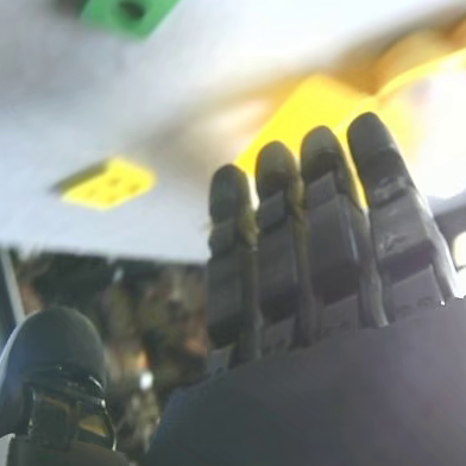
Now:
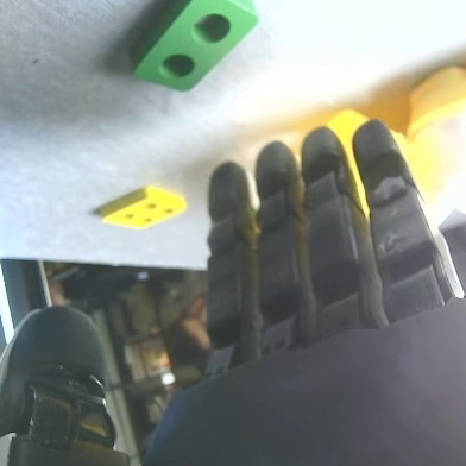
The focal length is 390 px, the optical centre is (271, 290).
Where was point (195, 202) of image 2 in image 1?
[163, 180]
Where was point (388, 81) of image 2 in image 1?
[354, 44]
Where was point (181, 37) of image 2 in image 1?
out of view
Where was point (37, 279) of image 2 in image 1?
[0, 273]
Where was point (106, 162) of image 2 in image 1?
[61, 128]
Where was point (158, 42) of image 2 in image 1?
out of view
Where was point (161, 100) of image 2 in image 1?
[114, 53]
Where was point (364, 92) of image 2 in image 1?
[331, 53]
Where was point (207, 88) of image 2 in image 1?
[163, 42]
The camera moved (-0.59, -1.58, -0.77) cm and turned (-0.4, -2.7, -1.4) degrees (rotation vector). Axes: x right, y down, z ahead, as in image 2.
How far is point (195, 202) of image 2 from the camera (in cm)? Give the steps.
Match in image 1: (163, 180)
Lens distortion: small
With the camera's turn undone = (163, 180) rotated by (0.4, 2.7, 1.4) degrees = (185, 176)
Parallax in y = 176 - 202 = -26 px
Pixels from centre = 176 - 290 = -114 px
Depth = (focal length * move down - pixels from centre * move ahead) / parallax = (390 * (-1.58) - (-114) * (-0.77)) / (-26) = (-616.2 - 87.78) / (-26) = -703.98 / (-26) = 27.1 cm
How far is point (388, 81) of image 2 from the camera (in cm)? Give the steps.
Match in image 1: (354, 44)
Lens distortion: small
With the camera's turn undone = (354, 44) rotated by (0.4, 2.7, 1.4) degrees = (380, 40)
Parallax in y = 40 - 81 = -41 px
Pixels from centre = 40 - 290 = -250 px
Depth = (focal length * move down - pixels from centre * move ahead) / parallax = (390 * (-1.58) - (-250) * (-0.77)) / (-41) = (-616.2 - 192.5) / (-41) = -808.7 / (-41) = 19.7 cm
